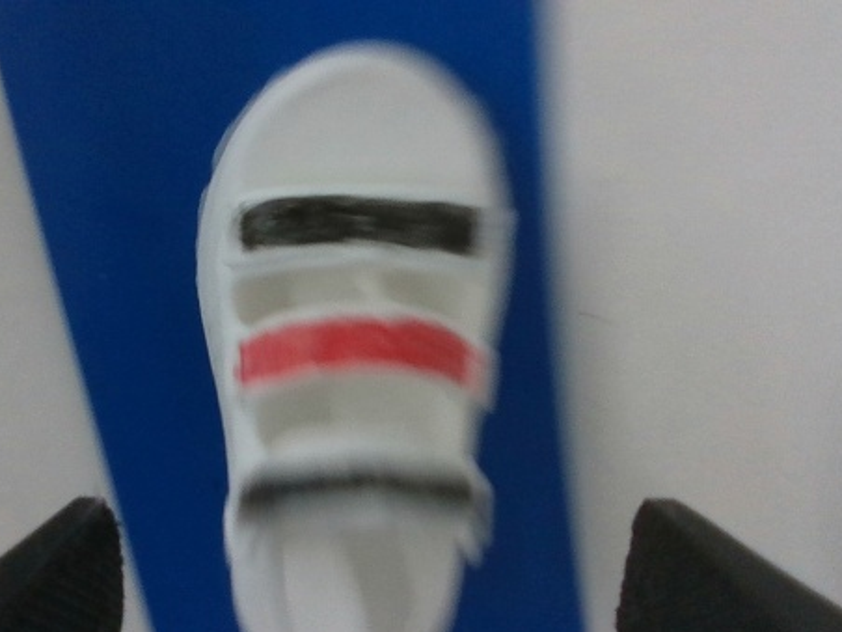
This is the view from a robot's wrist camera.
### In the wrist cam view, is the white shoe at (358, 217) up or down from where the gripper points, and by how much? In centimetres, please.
Up: 3.5 cm.

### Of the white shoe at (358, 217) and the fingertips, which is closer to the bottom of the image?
The fingertips.

